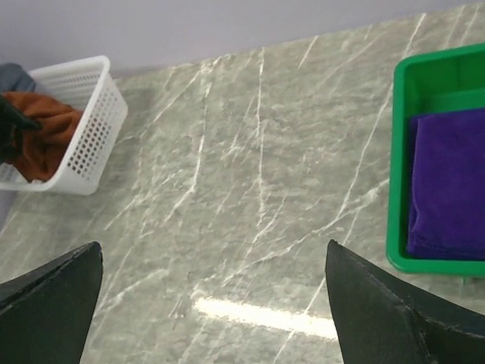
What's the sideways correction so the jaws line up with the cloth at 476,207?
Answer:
Right by 22.7cm
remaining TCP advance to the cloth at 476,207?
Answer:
14.3cm
